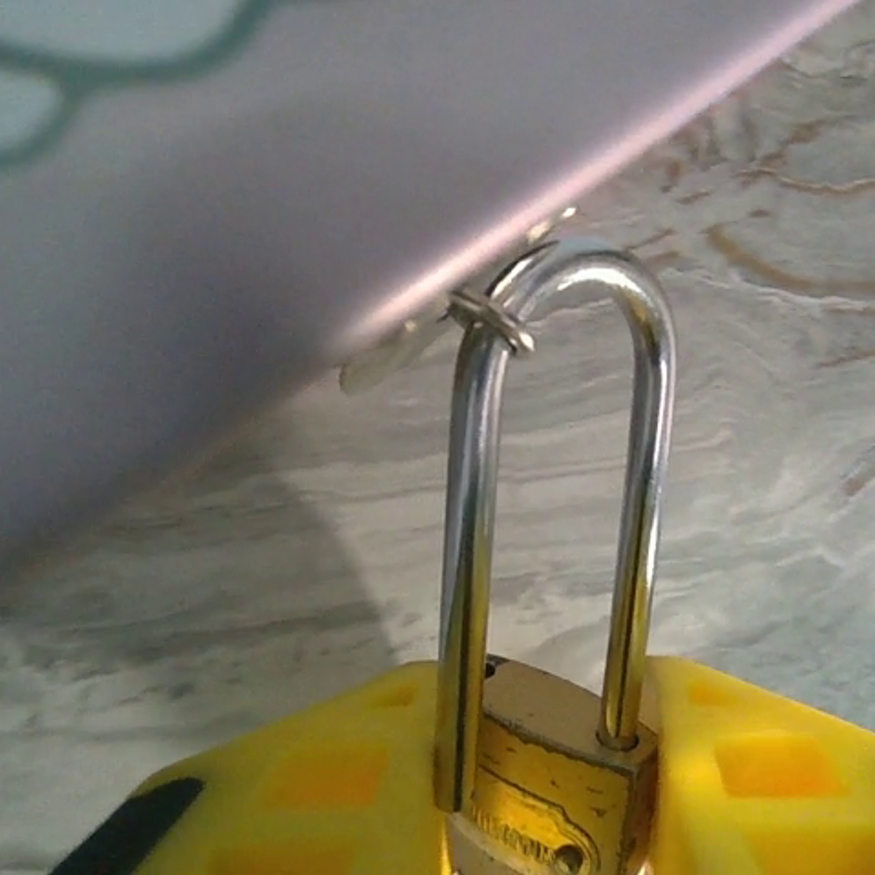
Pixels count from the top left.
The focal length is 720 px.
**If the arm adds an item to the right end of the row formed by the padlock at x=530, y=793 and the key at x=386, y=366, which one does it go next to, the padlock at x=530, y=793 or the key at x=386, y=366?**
The padlock

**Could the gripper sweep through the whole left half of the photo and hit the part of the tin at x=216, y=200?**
Yes

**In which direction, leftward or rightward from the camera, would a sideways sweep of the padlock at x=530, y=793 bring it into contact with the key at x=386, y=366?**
Leftward

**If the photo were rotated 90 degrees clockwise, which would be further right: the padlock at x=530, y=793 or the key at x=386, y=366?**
The key

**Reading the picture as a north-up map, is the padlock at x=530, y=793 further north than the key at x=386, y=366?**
No

